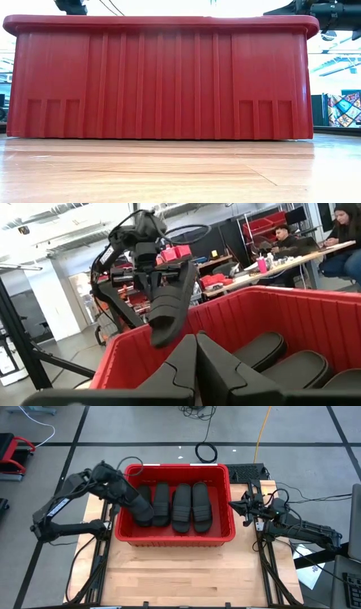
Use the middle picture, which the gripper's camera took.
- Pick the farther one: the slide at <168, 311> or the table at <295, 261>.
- the table
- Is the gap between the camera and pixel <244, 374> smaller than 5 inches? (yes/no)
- yes
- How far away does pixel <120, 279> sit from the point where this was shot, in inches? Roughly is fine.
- 23 inches
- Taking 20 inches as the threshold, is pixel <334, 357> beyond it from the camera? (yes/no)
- no
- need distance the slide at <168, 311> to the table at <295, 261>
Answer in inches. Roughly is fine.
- 97 inches
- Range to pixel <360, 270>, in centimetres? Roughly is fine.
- 258 centimetres
